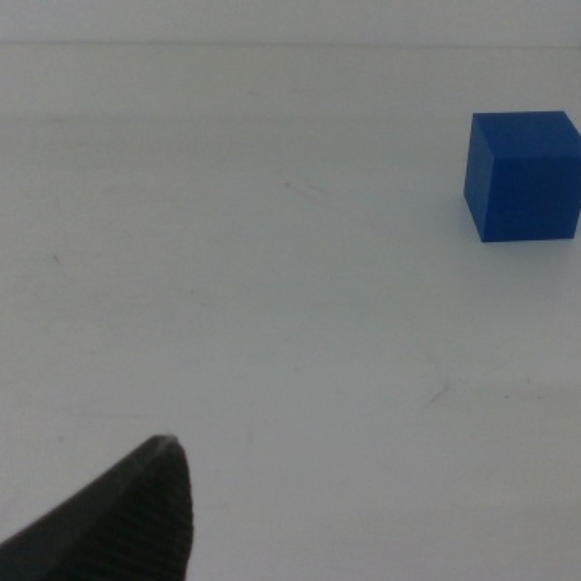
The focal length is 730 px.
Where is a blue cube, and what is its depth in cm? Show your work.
Position in the image: (528, 167)
Edge pixels: (528, 112), (528, 239)
Size in the image = 239 − 112 = 127 px
Physical size ≈ 6.7 cm
Distance from the camera = focal length × physical size ÷ size in the image = 730 × 6.7 ÷ 127 = 38.5 cm
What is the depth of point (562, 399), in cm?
30.1
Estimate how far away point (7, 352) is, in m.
0.315
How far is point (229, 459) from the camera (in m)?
0.274
